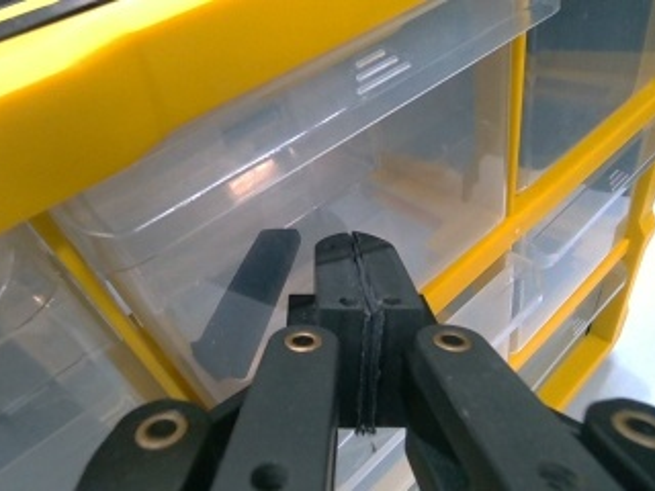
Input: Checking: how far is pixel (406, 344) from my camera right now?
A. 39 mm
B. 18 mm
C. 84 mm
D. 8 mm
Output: C
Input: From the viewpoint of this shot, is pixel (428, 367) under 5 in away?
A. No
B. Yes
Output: B
